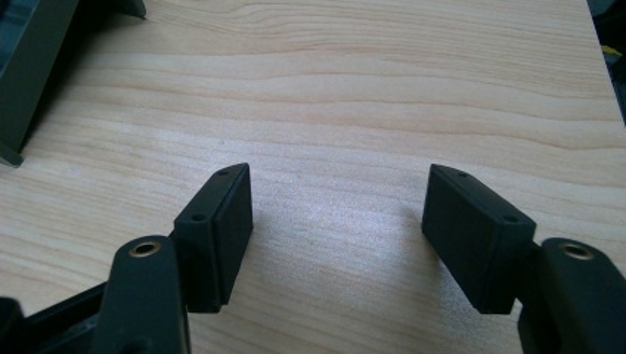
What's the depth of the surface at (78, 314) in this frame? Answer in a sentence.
The estimated depth of the surface at (78, 314) from the camera is 6.1 centimetres.
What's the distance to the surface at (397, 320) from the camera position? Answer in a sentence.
In camera coordinates, the surface at (397, 320) has a depth of 9.3 centimetres.
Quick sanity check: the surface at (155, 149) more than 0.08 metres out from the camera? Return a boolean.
true
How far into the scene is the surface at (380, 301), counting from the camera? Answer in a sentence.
The distance from the camera to the surface at (380, 301) is 9.6 centimetres.
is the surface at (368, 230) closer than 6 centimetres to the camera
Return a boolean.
false
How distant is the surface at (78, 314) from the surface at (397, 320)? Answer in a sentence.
The direct distance between the surface at (397, 320) and the surface at (78, 314) works out to 7.8 centimetres.
